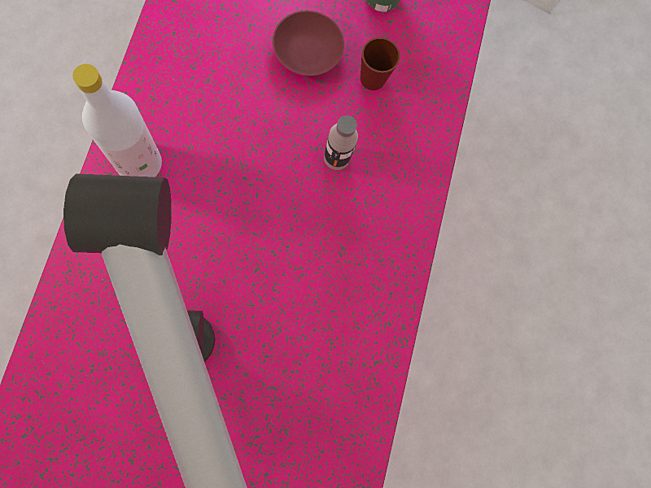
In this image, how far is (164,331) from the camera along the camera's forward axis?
513mm

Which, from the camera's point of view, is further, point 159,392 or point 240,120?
point 240,120

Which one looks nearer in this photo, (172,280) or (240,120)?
(172,280)

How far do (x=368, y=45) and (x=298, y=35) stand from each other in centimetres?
14.8

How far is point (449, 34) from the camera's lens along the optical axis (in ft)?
3.666

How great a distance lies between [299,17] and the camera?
107.2 cm

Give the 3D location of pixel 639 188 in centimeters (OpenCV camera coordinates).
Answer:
(95.5, -17.0, 182.3)

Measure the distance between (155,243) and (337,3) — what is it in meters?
0.774

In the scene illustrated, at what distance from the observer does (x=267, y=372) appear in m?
0.956

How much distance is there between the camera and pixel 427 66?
1099 mm

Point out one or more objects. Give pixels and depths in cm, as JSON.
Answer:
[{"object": "bottle", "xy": [116, 126], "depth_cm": 80.5}, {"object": "cup", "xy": [378, 59], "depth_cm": 106.1}, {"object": "bowl", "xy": [308, 42], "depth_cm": 108.2}]

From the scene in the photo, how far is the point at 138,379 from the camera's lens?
0.935 m

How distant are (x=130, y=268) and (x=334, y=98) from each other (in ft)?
2.158

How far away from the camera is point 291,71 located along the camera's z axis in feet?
3.411

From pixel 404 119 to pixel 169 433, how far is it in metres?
0.721

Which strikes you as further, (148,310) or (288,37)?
(288,37)

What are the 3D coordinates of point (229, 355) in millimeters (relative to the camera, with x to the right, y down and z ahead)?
(-153, 179, 956)

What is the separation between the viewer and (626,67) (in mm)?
1910
